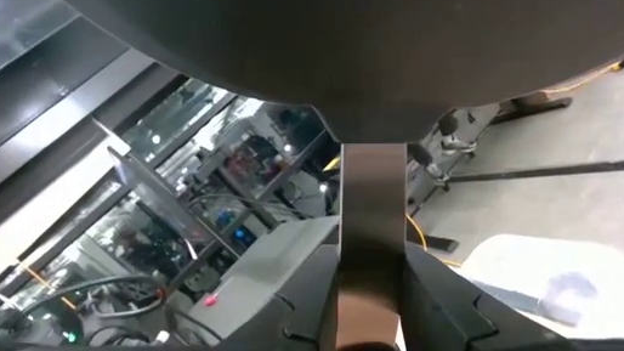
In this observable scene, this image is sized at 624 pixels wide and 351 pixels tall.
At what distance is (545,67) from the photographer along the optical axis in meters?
0.069

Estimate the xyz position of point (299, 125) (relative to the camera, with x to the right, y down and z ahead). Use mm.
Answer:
(-118, -488, 3916)

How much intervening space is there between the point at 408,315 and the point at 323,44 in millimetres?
60

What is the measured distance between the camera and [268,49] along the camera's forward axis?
6.8 centimetres

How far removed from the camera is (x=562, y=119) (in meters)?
2.713

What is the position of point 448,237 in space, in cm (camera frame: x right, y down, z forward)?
(91.9, 41.5, 258.1)

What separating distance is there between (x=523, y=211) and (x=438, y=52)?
8.100ft

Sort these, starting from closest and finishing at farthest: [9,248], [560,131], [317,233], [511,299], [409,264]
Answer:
1. [409,264]
2. [511,299]
3. [317,233]
4. [560,131]
5. [9,248]

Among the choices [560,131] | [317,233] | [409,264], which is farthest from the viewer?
[560,131]

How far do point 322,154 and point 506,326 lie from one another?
3773mm

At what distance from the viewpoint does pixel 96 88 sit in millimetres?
3500

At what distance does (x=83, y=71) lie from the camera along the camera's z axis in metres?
3.484

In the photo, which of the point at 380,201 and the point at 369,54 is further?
the point at 380,201

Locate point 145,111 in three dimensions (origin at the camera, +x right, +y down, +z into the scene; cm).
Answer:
(-151.6, -58.4, 368.4)

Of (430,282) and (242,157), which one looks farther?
(242,157)

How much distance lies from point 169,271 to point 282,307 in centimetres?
381.5

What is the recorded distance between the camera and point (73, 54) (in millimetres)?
3485

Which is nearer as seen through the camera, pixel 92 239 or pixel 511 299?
pixel 511 299

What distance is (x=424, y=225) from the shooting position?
9.821ft

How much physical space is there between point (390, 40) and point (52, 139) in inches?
153.43

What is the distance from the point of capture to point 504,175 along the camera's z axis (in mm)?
2686

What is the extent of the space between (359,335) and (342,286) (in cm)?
1.3

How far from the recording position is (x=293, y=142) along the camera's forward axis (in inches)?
152.95
